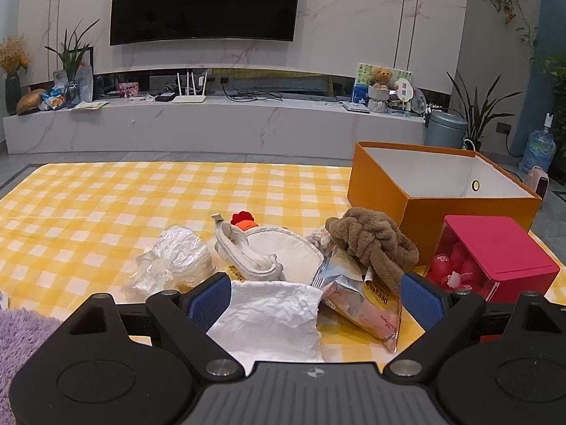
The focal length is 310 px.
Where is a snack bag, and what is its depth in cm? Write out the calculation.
Pixel: (351, 293)
Edge pixels: (350, 319), (378, 281)
Size in pixels = sqrt((378 - 350)^2 + (319 - 281)^2) = 47 px
Physical size: about 4.9 cm
Depth = focal length * physical size / size in pixels = 310 * 4.9 / 47 = 32.3 cm
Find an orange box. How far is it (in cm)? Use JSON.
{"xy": [419, 185], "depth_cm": 61.1}
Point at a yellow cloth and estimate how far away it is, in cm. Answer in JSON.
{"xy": [65, 236], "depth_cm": 37.7}
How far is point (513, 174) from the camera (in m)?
2.098
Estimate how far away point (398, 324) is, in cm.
31.3
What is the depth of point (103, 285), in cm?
31.7
